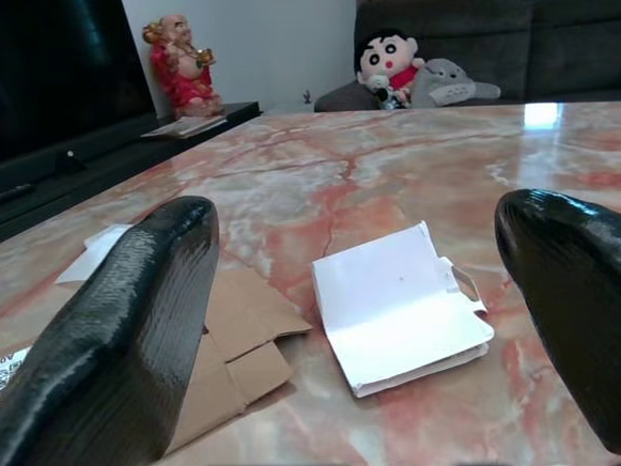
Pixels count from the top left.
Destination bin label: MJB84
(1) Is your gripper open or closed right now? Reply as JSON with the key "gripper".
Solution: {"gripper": "open"}
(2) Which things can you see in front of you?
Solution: I can see an open white box or folded card, flattened brown cardboard, a white scrap, a red-robed figurine, plush toys, a dark sofa and a black screen.
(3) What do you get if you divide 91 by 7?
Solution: Dividing 91 by 7 gives 13.
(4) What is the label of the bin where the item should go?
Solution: MJB84
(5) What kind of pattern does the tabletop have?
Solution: Reddish-pink and cream marbling
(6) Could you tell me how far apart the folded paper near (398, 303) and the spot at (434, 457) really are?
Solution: Approximately 10.0 cm
